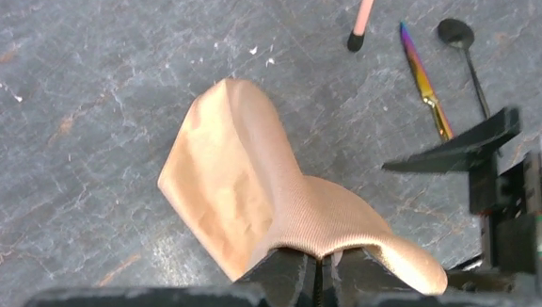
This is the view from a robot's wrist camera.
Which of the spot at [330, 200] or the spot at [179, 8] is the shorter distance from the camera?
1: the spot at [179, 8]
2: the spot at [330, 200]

2

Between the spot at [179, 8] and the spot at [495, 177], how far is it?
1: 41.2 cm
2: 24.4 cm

1

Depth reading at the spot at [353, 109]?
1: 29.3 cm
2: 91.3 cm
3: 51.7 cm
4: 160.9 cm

3

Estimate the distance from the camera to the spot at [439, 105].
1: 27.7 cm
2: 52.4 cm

2

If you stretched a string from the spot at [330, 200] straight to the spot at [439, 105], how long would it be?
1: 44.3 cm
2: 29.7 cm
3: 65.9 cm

1

